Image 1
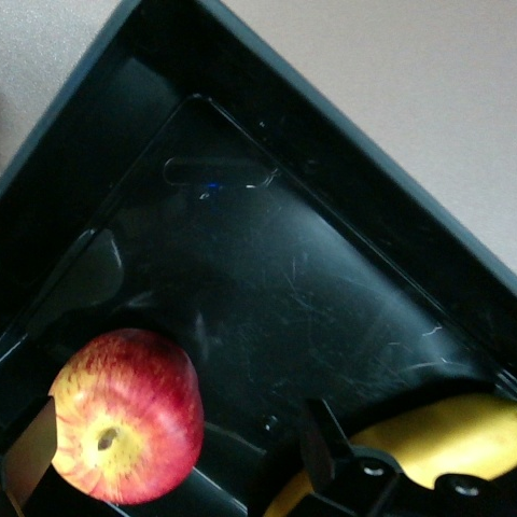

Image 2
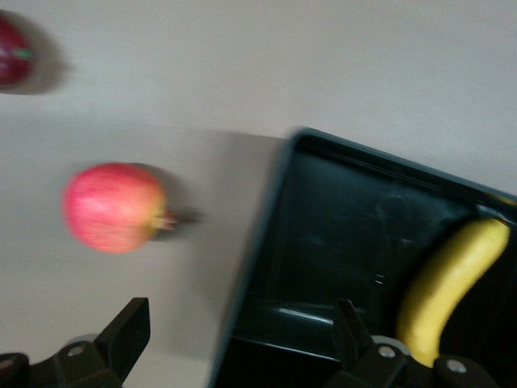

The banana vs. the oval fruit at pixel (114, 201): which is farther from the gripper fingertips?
banana
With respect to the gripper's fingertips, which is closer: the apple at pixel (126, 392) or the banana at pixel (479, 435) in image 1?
apple
